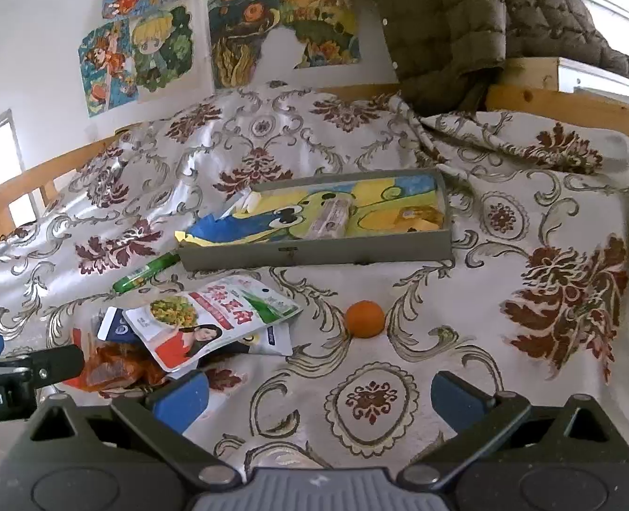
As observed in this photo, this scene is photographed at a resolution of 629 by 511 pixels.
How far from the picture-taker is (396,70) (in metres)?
0.896

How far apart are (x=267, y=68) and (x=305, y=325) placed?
110.9cm

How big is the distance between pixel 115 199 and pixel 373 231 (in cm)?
58.3

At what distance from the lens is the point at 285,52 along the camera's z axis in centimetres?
110.3

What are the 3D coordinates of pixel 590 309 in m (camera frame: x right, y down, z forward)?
(0.207, 0.035, 0.199)

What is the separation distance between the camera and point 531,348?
226mm

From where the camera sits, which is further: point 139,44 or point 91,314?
point 139,44

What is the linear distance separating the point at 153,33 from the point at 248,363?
132.9 cm

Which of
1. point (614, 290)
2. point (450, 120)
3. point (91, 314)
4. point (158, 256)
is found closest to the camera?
point (614, 290)

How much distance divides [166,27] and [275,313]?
1.268 metres

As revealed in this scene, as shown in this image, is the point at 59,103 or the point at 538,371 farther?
the point at 59,103

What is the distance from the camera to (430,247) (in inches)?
14.17

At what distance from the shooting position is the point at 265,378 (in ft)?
0.879

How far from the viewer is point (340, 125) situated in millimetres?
755

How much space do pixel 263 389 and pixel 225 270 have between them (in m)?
0.210

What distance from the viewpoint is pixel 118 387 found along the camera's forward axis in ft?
0.833

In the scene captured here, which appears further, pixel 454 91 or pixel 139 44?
pixel 139 44

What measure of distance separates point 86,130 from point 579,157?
158.8cm

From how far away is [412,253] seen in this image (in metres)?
0.369

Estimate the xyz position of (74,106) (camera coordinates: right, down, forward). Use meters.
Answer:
(-1.005, -0.657, 1.119)

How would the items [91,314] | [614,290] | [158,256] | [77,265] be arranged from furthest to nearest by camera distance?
[158,256]
[77,265]
[91,314]
[614,290]

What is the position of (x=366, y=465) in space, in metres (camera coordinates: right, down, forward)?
(0.031, 0.124, 0.179)

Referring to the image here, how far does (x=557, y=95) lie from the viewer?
0.441 meters
